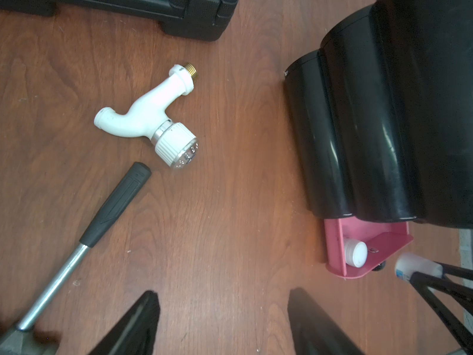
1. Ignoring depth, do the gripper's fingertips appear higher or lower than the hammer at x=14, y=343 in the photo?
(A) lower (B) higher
B
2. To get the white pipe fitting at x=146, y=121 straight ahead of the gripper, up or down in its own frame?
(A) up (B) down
A
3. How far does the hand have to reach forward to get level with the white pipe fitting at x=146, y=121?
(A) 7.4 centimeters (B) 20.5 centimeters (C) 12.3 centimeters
C
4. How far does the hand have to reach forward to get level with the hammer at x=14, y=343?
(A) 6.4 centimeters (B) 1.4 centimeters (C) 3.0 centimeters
B
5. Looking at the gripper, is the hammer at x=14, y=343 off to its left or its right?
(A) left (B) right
A
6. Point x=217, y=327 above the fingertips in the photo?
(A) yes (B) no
B
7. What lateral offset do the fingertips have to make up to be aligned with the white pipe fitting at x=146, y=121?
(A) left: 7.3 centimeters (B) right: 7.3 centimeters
A
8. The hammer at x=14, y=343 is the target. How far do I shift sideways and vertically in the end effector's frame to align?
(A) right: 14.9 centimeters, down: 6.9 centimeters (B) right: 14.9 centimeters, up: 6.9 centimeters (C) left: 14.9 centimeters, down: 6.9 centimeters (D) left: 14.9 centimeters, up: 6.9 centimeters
C
